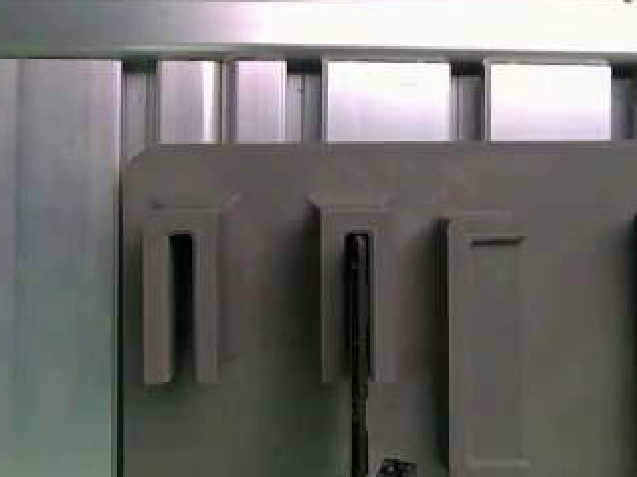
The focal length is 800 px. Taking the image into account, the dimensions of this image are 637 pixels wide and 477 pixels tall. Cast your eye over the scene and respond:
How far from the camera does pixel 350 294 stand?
17.6cm

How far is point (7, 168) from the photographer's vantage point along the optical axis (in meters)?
0.188

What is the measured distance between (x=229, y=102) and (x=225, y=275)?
4.2 centimetres

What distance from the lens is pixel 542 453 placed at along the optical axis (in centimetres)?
19.4

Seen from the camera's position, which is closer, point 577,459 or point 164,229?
point 164,229

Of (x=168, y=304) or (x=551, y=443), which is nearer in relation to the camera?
(x=168, y=304)

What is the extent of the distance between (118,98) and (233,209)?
1.52 inches

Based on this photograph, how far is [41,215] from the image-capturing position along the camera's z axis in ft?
0.620

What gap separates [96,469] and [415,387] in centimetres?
7.8

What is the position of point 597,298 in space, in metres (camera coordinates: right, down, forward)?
(0.065, 0.014, 0.191)

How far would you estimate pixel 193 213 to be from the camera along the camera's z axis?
16.3 centimetres

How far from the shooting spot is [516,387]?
0.606 ft

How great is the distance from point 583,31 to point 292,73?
7.2cm

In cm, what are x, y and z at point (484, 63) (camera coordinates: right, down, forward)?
(4.0, -4.2, 19.2)

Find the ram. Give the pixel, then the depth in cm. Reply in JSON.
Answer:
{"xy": [354, 368], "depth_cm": 17.3}

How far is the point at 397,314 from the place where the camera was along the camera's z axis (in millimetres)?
188

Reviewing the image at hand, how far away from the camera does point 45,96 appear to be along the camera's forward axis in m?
0.187
